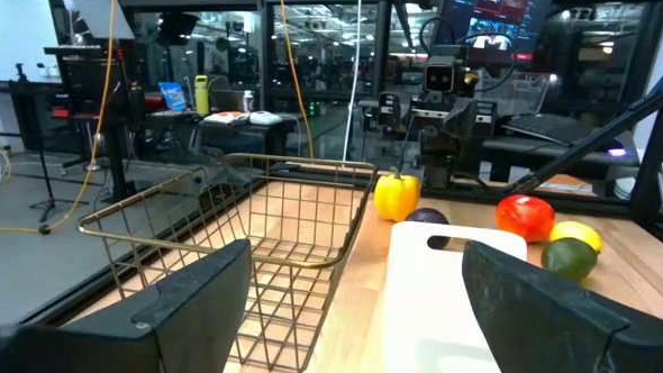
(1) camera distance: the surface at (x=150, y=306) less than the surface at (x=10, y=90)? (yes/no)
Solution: yes
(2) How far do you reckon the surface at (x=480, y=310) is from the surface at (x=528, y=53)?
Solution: Straight line: 139.5 cm.
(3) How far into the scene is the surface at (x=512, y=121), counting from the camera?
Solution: Roughly 112.0 cm from the viewpoint.
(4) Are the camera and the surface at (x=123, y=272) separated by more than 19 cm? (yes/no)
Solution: yes
